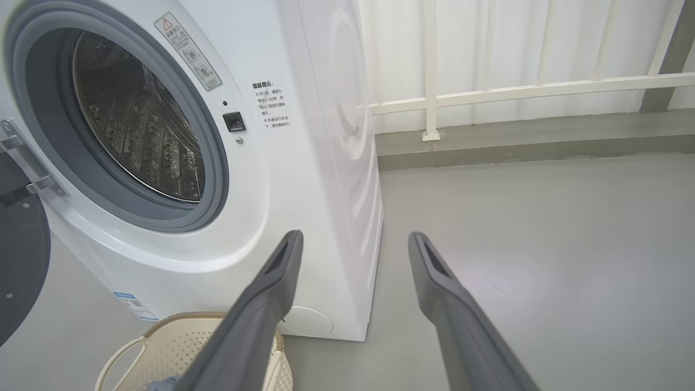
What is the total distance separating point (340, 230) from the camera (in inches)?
14.69

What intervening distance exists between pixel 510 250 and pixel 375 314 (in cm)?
36.6

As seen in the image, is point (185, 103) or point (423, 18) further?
point (423, 18)

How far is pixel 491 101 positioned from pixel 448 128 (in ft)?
0.665

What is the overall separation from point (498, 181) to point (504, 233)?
254 millimetres

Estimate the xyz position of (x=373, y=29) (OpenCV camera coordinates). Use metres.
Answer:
(0.088, -0.574, 0.922)

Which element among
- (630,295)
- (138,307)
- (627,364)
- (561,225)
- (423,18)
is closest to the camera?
(627,364)

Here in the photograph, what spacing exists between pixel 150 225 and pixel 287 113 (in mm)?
355

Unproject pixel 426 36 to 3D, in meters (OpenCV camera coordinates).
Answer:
(0.264, -0.533, 0.889)

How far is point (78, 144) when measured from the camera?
16.80 inches

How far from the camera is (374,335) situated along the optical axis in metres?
0.530

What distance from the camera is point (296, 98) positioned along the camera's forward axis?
26.5cm

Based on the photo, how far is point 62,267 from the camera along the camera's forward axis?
0.889 meters

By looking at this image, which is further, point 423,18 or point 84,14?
point 423,18

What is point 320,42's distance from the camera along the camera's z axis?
0.989ft

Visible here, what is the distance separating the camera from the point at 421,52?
94.7 centimetres

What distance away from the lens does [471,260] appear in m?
0.640

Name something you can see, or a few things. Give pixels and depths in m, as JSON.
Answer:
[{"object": "white railing", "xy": [516, 89], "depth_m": 0.948}]
